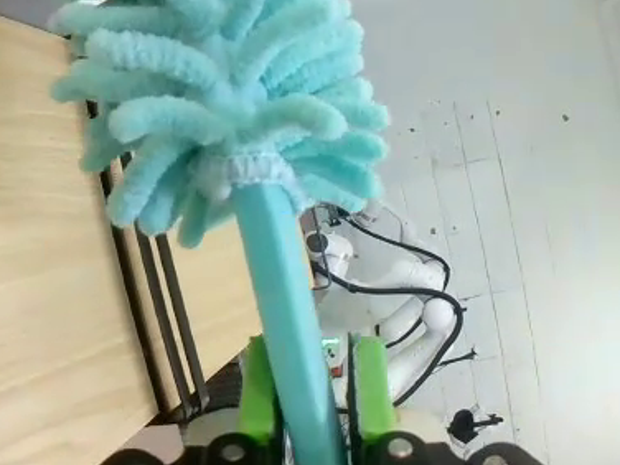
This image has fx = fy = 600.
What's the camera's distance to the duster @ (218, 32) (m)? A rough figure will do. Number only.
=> 0.1
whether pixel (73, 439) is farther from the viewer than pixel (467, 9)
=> nope
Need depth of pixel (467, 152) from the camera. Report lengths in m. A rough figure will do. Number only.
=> 3.4
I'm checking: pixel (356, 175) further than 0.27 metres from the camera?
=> nope
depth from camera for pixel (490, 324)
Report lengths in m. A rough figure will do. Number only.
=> 3.5
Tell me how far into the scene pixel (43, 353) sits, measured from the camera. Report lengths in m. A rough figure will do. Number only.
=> 0.2
